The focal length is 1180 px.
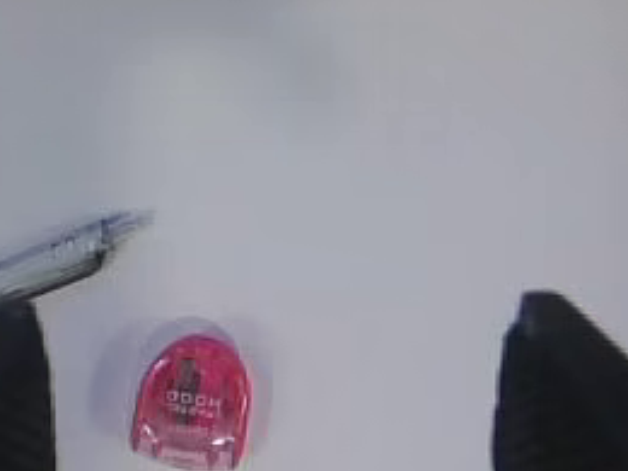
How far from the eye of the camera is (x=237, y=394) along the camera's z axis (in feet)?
1.275

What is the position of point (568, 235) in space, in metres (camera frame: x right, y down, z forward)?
(0.087, 0.000, 0.410)

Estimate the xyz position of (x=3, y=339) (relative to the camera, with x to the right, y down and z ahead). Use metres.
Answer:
(-0.028, 0.009, 0.107)

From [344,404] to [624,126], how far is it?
0.135m

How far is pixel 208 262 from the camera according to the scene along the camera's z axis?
15.91 inches

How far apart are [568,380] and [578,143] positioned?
0.321m

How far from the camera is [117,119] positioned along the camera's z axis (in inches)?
15.87

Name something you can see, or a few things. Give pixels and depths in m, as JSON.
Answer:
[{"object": "pink sharpener", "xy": [194, 397], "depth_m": 0.386}]

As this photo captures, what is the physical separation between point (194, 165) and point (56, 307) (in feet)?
0.216

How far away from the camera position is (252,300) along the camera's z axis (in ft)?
1.328

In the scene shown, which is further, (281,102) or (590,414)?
(281,102)

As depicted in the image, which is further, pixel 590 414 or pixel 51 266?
pixel 51 266

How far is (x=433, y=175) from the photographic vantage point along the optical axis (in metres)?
0.408

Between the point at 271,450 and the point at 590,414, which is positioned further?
the point at 271,450

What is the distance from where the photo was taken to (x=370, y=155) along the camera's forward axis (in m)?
0.407

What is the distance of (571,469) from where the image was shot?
98mm

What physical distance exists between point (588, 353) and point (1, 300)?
31.6 cm

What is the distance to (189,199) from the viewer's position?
404 mm
